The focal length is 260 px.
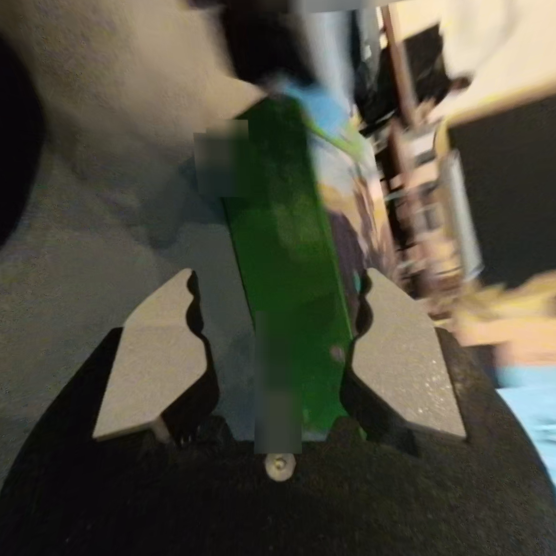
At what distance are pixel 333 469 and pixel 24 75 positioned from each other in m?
0.194

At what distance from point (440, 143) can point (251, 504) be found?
0.538 m

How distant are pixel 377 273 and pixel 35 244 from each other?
0.534 ft

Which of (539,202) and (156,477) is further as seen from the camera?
(539,202)

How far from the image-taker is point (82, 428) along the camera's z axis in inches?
2.29

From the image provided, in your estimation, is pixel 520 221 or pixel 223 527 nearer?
pixel 223 527

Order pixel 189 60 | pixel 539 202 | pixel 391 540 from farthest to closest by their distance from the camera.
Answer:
pixel 539 202
pixel 189 60
pixel 391 540

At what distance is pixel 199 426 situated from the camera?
7.0 cm

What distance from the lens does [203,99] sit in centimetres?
22.9

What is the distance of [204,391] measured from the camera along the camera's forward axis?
70 millimetres

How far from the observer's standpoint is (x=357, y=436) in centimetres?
5.7

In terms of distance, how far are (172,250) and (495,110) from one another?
53.0cm

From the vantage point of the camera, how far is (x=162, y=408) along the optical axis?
0.203ft

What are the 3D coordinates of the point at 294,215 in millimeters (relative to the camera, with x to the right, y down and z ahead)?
(12, -46, 190)

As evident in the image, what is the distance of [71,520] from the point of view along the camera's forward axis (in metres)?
0.044

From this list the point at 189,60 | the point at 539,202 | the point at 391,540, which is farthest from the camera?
the point at 539,202

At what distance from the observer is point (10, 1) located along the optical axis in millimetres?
132

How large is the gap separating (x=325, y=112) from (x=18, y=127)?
5.80 inches

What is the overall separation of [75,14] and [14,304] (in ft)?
0.568

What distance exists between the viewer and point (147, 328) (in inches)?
3.41

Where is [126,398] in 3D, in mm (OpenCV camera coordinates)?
(-39, 31, 65)

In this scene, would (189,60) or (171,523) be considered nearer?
(171,523)

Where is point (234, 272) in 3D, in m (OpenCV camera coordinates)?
(-0.038, -0.005, 0.223)
